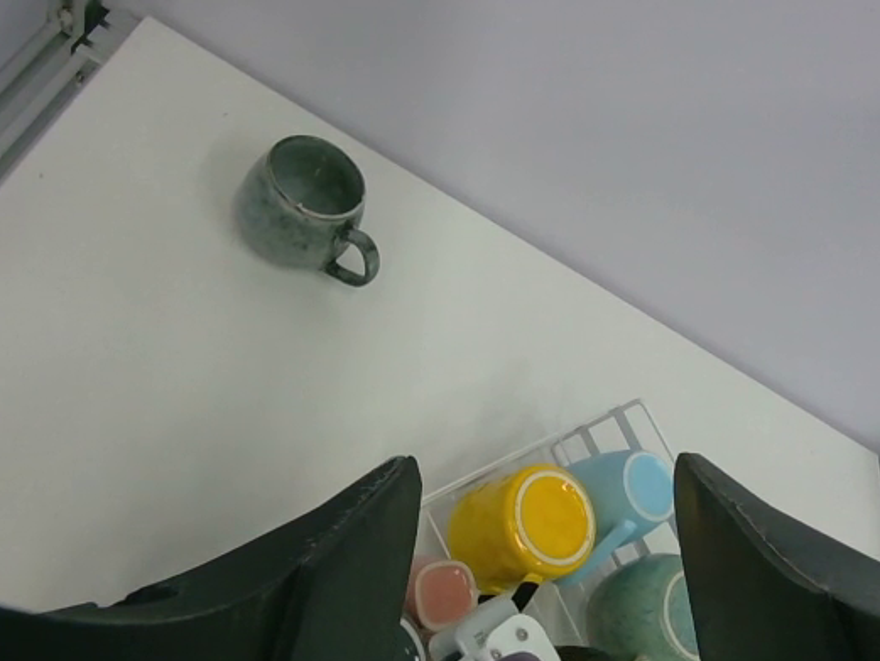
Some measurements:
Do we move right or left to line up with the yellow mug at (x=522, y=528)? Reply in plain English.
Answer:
To bring the tool in line with the yellow mug at (x=522, y=528), nudge it left.
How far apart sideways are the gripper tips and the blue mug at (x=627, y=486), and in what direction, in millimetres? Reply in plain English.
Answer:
Relative to the jaws, the side-to-side position of the blue mug at (x=627, y=486) is 64 millimetres to the right.
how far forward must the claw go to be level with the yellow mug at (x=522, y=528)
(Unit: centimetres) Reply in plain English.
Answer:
Counting only the direction the gripper points, the yellow mug at (x=522, y=528) is ahead of the jaw tips by 13.9 centimetres.
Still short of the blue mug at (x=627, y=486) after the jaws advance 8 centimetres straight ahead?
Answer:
Yes.
